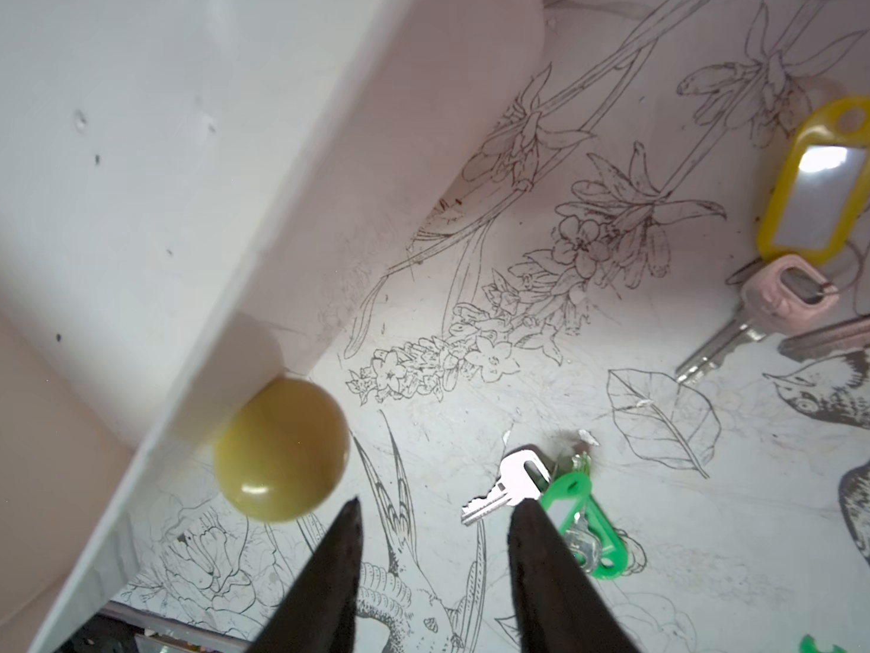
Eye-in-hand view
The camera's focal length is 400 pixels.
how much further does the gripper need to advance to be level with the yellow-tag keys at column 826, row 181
5.7cm.
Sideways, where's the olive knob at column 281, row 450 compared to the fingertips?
Left by 3.3cm.
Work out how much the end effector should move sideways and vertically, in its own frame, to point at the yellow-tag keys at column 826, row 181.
Right by 11.2cm, up by 6.4cm.
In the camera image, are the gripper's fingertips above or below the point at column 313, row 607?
Above.
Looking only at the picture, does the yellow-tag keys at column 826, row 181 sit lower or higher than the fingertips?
Higher.
